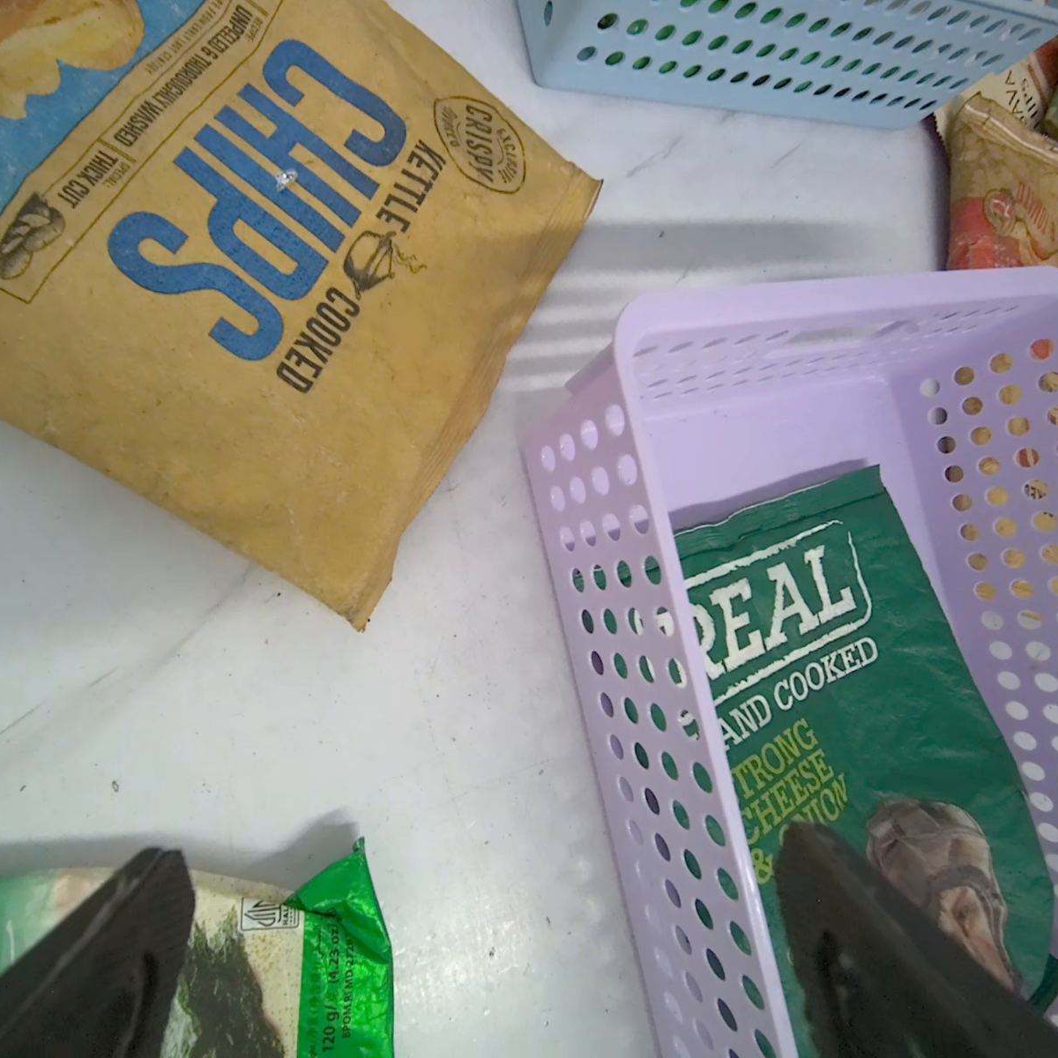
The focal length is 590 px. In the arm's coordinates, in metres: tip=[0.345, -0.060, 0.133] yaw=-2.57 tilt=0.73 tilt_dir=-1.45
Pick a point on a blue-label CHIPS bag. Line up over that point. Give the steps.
Blue-label CHIPS bag: pixel (205, 229)
Going straight down, the gripper lands at: (323, 751)
Offset right in the image ~ -0.047 m
Offset up in the image ~ 0.154 m
Image right, in the arm's axes = (cos(yaw), sin(yaw)) = (cos(-2.57), sin(-2.57)) = (-0.841, -0.541)
Image up, in the arm's axes = (-sin(yaw), cos(yaw)) = (0.541, -0.841)
Move = offset right * image right + offset up * image up = -0.047 * (-0.841, -0.541) + 0.154 * (0.541, -0.841) = (0.123, -0.104) m
Goal = tip + move = (0.345, -0.060) + (0.123, -0.104) = (0.468, -0.164) m
Distance to move = sqrt(0.123**2 + (-0.104)**2) = 0.161 m
Lined up before the move (within 0.02 m)? 0.161 >= 0.02, so no
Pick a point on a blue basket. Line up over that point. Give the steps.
Blue basket: pixel (829, 60)
Going straight down, the gripper lands at: (323, 751)
Offset right in the image ~ 0.218 m
Offset up in the image ~ 0.289 m
Image right, in the arm's axes = (cos(yaw), sin(yaw)) = (cos(-2.57), sin(-2.57)) = (-0.841, -0.541)
Image up, in the arm's axes = (-sin(yaw), cos(yaw)) = (0.541, -0.841)
Move = offset right * image right + offset up * image up = 0.218 * (-0.841, -0.541) + 0.289 * (0.541, -0.841) = (-0.027, -0.361) m
Goal = tip + move = (0.345, -0.060) + (-0.027, -0.361) = (0.318, -0.421) m
Distance to move = sqrt((-0.027)**2 + (-0.361)**2) = 0.362 m
Lined up before the move (within 0.02 m)? 0.362 >= 0.02, so no
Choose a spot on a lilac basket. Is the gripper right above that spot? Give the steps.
Lilac basket: pixel (935, 376)
Going straight down, the gripper lands at: (323, 751)
Offset right in the image ~ 0.295 m
Offset up in the image ~ 0.159 m
Image right, in the arm's axes = (cos(yaw), sin(yaw)) = (cos(-2.57), sin(-2.57)) = (-0.841, -0.541)
Image up, in the arm's axes = (-sin(yaw), cos(yaw)) = (0.541, -0.841)
Move = offset right * image right + offset up * image up = 0.295 * (-0.841, -0.541) + 0.159 * (0.541, -0.841) = (-0.162, -0.293) m
Goal = tip + move = (0.345, -0.060) + (-0.162, -0.293) = (0.183, -0.353) m
Distance to move = sqrt((-0.162)**2 + (-0.293)**2) = 0.335 m
Lined up (within 0.02 m)? 0.335 >= 0.02, so no
